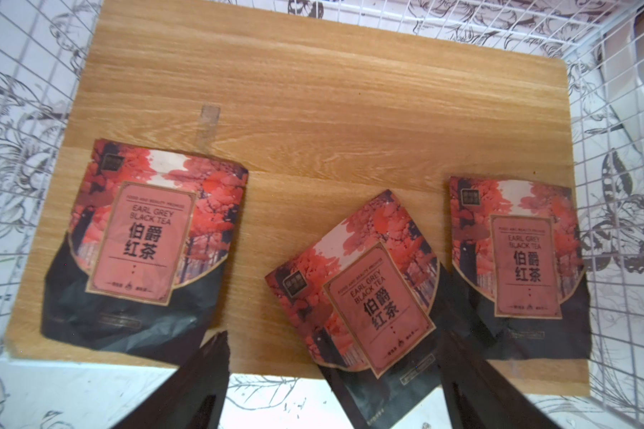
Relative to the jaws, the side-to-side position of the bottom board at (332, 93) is 3 millimetres left.
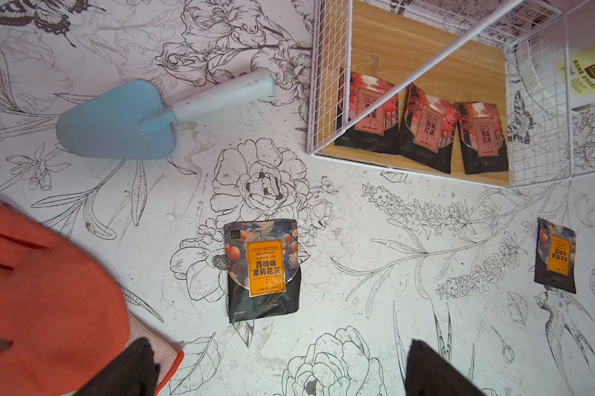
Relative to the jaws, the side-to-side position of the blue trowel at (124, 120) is 147 millimetres left.
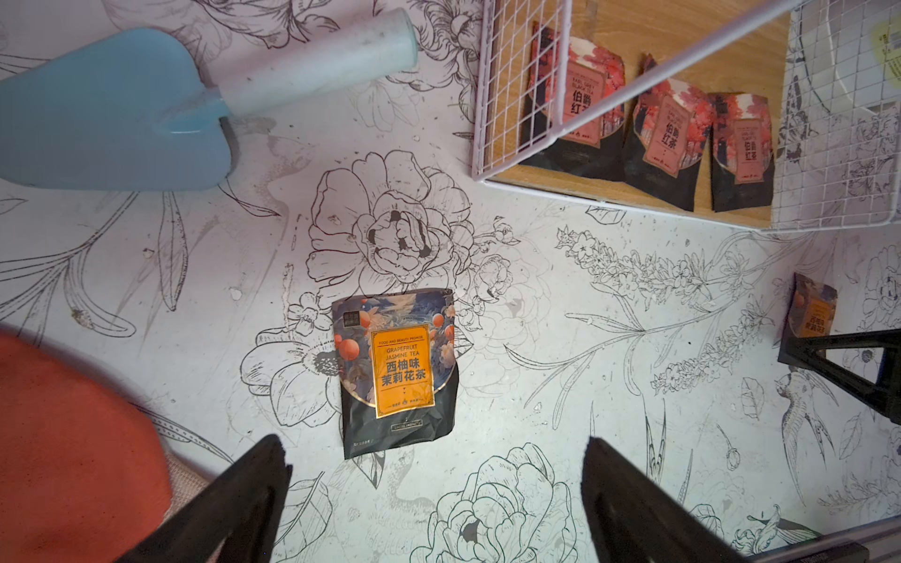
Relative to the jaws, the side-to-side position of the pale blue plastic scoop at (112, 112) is 155 millimetres left.
